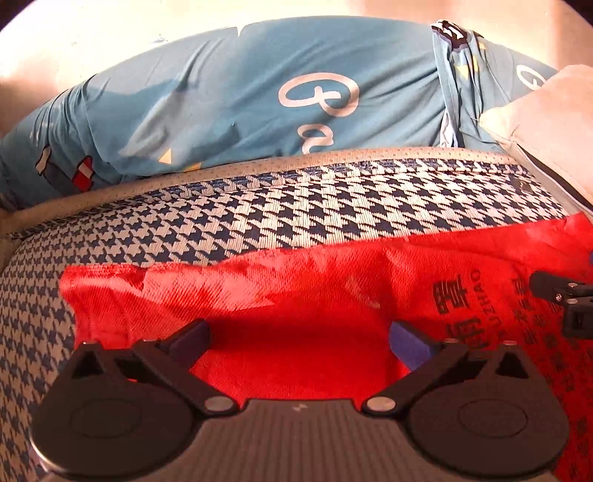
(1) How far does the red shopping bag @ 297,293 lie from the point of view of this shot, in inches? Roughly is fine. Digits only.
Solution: 6
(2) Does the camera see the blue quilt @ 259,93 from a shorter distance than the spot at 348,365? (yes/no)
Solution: no
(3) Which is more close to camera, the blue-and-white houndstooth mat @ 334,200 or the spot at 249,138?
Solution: blue-and-white houndstooth mat @ 334,200
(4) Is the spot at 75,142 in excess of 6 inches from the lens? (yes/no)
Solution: yes
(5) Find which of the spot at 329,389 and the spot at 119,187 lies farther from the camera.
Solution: spot at 119,187
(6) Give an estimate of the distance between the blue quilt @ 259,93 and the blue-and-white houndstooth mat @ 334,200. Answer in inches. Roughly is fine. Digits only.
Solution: 6
